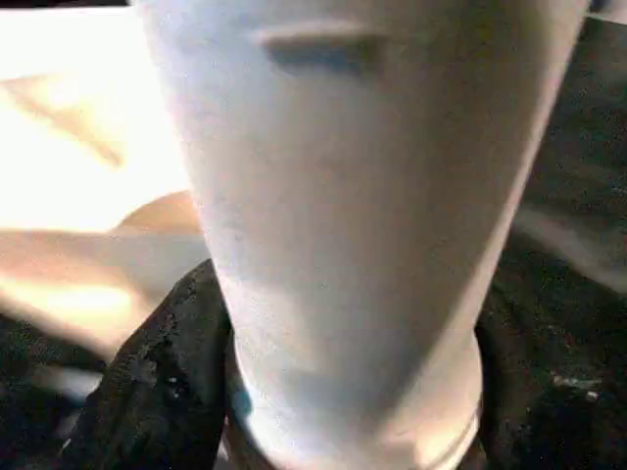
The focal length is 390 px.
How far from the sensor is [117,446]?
5.7 cm

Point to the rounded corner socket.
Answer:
(420, 436)
